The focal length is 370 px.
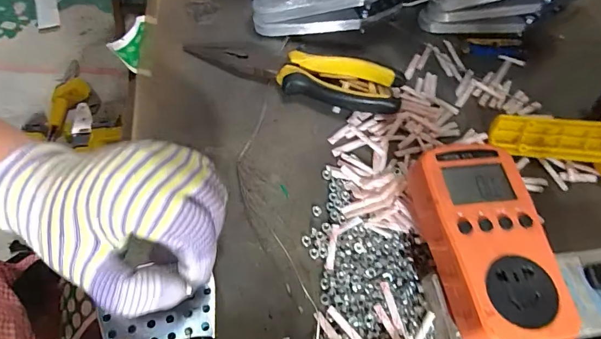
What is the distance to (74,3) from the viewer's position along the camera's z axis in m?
1.316

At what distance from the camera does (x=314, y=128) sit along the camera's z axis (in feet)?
1.061

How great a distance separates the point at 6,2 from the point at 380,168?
1518 millimetres

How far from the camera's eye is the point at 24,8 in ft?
4.117

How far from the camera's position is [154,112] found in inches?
12.24

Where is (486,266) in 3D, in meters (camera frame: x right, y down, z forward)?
(0.108, 0.056, 0.220)

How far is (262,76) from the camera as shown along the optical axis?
332 millimetres

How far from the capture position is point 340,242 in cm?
27.9

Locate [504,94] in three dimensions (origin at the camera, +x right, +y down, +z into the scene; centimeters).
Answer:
(19.1, -7.0, 36.0)

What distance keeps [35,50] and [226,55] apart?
126.0 cm

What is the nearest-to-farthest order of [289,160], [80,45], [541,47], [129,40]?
[289,160], [129,40], [541,47], [80,45]

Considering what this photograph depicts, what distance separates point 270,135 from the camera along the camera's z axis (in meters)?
0.317

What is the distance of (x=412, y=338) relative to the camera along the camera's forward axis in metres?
0.246

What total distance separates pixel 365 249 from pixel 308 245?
0.042 m

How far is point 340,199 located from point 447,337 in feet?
0.387

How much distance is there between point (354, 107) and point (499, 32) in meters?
0.181

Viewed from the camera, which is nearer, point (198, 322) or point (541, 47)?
point (198, 322)

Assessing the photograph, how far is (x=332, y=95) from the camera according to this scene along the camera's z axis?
12.60 inches

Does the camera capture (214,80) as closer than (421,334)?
No

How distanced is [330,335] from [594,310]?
175 millimetres

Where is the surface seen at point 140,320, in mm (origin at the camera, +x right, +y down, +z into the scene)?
(-98, 92, 224)

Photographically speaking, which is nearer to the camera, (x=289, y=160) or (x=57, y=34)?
(x=289, y=160)

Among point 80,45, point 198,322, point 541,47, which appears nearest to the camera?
point 198,322
